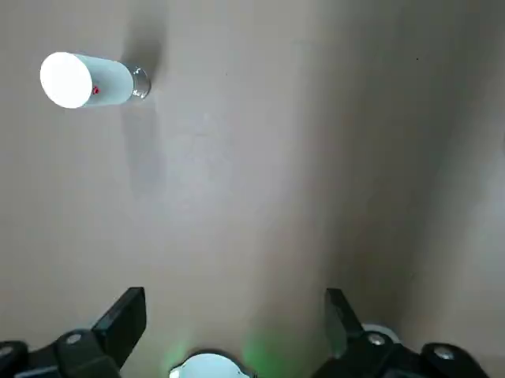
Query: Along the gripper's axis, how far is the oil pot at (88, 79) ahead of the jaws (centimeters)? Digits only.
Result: 19.6
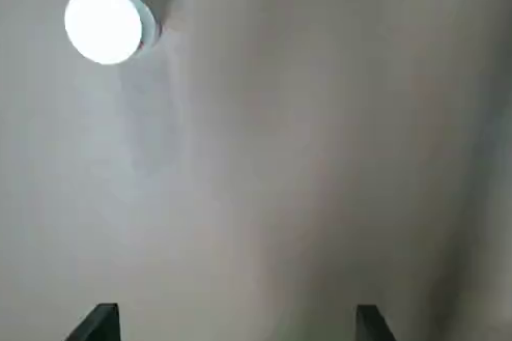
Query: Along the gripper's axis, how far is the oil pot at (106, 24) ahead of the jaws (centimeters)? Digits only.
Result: 18.4
